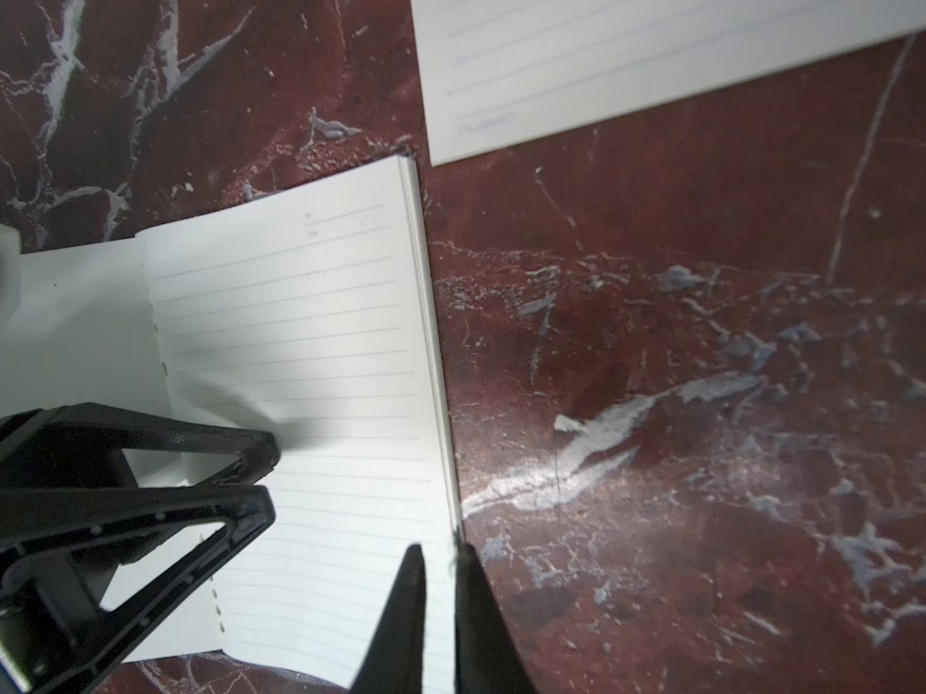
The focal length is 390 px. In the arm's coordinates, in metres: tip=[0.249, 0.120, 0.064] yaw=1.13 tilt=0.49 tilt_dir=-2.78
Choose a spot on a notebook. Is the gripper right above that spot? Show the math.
Notebook: at (256, 316)
Going straight down, the gripper lands at: (492, 469)
Error right in the picture: about -0.108 m
Error up in the picture: about 0.049 m
Picture right, in the arm's axes = (cos(yaw), sin(yaw)) = (cos(1.13), sin(1.13)) = (0.427, 0.904)
Picture up, in the arm's axes = (-sin(yaw), cos(yaw)) = (-0.904, 0.427)
Move = error right * picture right + error up * picture up = -0.108 * (0.427, 0.904) + 0.049 * (-0.904, 0.427) = (-0.090, -0.077) m
Target = tip + move = (0.249, 0.120) + (-0.090, -0.077) = (0.159, 0.043) m
Length of the move = sqrt((-0.090)^2 + (-0.077)^2) = 0.118 m
Lined up (within 0.02 m)? 0.118 >= 0.02, so no
